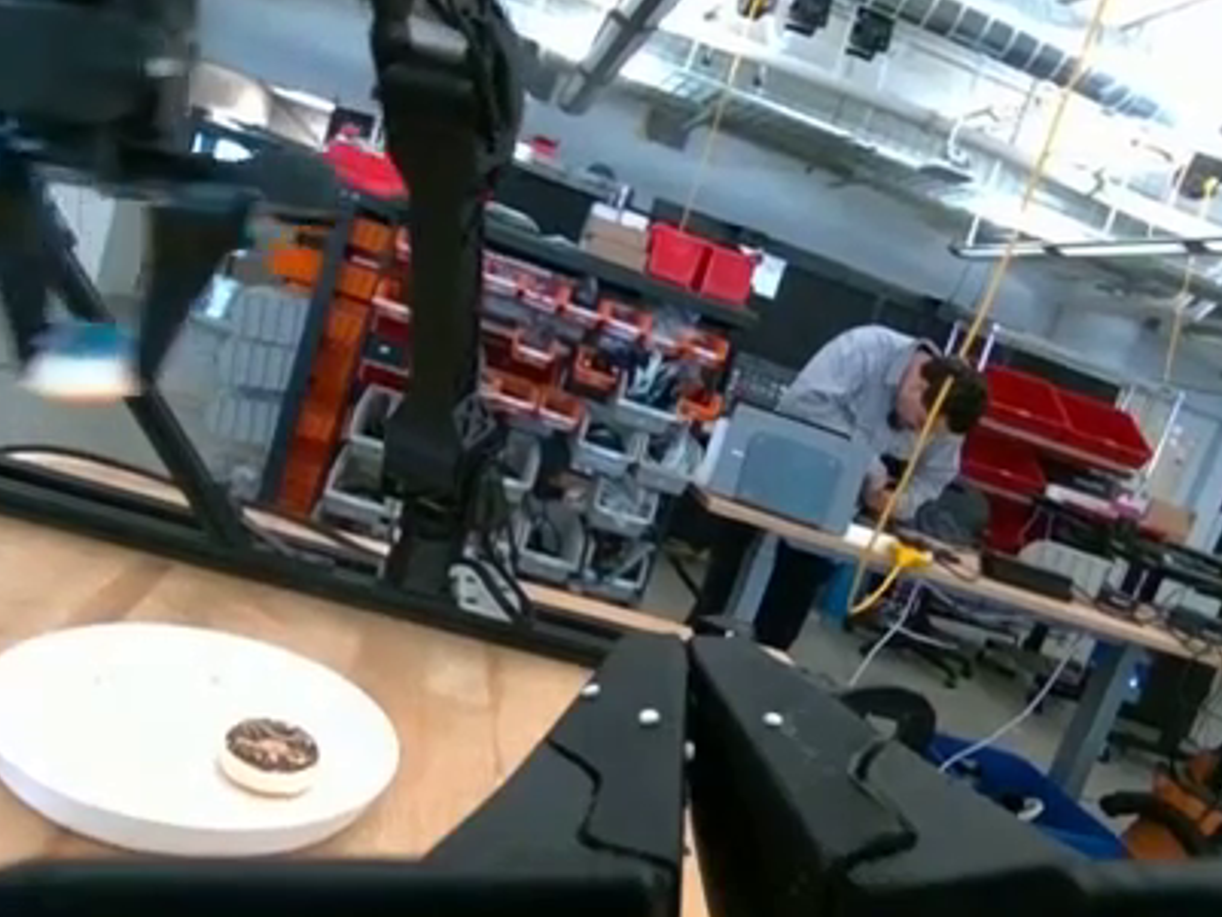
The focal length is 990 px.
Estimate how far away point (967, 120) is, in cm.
433.4
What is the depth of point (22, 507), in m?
0.686
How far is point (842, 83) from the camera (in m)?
4.277
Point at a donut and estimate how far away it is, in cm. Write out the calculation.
Location: (269, 754)
Opposite edges: (220, 758), (318, 758)
Size in pixels = 318 - 220 = 98 px
Physical size ≈ 4.5 cm
Depth = focal length × physical size / size in pixels = 990 × 4.5 / 98 = 45.5 cm
